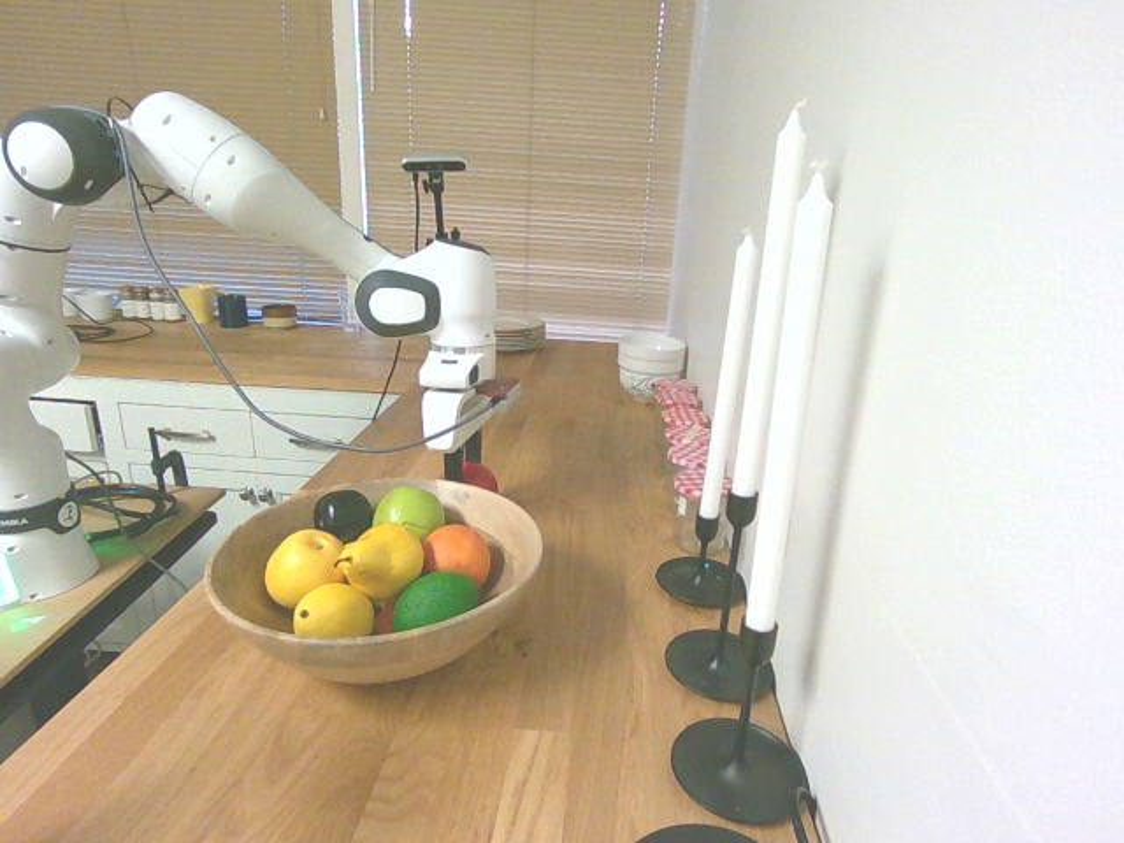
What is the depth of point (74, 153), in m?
0.738
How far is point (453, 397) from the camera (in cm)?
83.2
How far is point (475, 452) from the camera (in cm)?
97.3
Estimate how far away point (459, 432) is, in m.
0.864
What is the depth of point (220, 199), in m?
0.800
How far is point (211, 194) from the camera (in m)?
0.797
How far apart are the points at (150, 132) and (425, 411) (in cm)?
44.1
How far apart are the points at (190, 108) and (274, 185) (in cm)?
12.0
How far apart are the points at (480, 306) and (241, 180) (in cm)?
31.0
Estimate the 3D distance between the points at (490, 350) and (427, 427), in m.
0.133
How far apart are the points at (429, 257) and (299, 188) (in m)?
0.190
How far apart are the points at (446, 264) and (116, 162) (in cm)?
38.0
